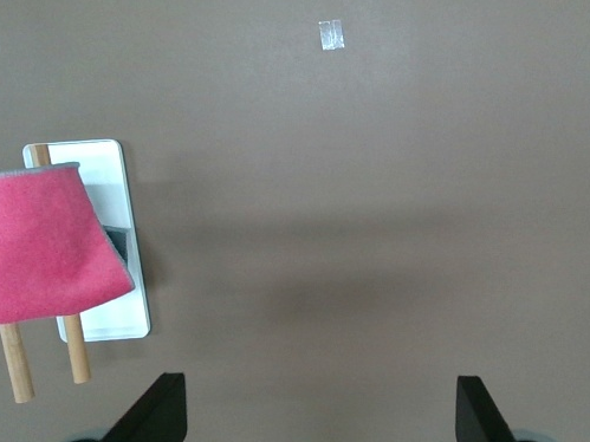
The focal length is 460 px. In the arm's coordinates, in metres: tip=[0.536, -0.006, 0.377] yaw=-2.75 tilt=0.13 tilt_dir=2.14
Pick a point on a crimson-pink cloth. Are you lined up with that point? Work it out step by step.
Crimson-pink cloth: at (45, 261)
Going straight down, the gripper lands at: (336, 192)
Error right in the picture ~ -0.266 m
Error up in the picture ~ -0.034 m
Picture right, in the arm's axes = (cos(yaw), sin(yaw)) = (cos(-2.75), sin(-2.75)) = (-0.924, -0.382)
Picture up, in the arm's axes = (-sin(yaw), cos(yaw)) = (0.382, -0.924)
Move = error right * picture right + error up * picture up = -0.266 * (-0.924, -0.382) + (-0.034) * (0.382, -0.924) = (0.233, 0.133) m
Goal = tip + move = (0.536, -0.006) + (0.233, 0.133) = (0.769, 0.127) m
Length of the move = sqrt(0.233**2 + 0.133**2) = 0.268 m
Lined up (within 0.02 m)? 0.268 >= 0.02, so no
